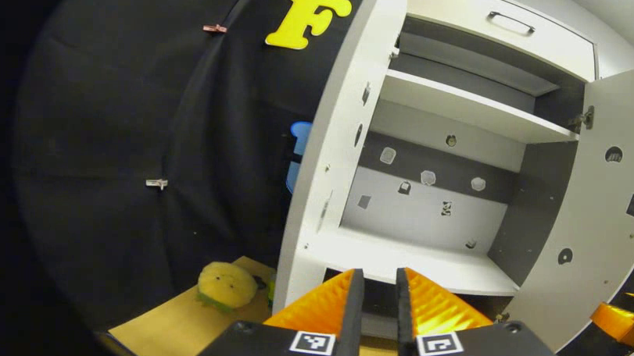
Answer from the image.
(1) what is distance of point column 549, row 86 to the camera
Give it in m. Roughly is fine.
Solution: 0.41
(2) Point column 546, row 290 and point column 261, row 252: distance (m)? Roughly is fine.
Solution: 0.94
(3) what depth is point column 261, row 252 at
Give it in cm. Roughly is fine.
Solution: 96
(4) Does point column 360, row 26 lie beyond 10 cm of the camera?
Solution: Yep
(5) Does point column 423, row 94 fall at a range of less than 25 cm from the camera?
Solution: Nope
